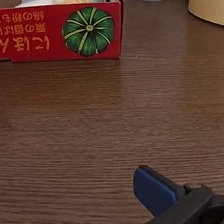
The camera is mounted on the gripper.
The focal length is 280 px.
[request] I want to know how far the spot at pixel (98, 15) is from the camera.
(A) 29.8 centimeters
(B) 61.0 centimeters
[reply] A
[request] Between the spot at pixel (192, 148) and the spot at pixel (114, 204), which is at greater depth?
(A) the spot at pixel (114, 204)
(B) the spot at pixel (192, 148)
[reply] B
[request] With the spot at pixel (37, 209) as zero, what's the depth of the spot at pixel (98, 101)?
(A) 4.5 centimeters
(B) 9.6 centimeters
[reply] B
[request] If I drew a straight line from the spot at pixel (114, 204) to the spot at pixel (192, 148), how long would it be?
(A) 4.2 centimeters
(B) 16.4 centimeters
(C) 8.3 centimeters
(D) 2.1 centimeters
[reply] C
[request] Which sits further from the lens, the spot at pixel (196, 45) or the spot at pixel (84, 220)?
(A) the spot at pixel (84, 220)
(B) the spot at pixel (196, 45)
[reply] B
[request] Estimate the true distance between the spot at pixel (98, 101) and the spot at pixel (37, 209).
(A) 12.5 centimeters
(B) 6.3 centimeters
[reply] A
